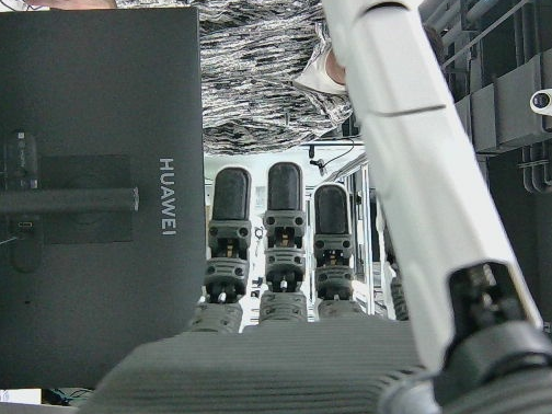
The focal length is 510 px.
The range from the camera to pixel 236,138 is 137.0 centimeters.
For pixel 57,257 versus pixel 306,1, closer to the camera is pixel 57,257.
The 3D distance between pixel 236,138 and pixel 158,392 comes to 127.8 centimeters.
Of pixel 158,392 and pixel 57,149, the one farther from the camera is pixel 57,149.
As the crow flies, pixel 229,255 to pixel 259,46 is 111.7 centimeters.
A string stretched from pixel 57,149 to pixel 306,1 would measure 78.0 centimeters.
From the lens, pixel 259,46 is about 125.8 centimeters away.
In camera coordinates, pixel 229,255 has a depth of 22.4 centimeters.
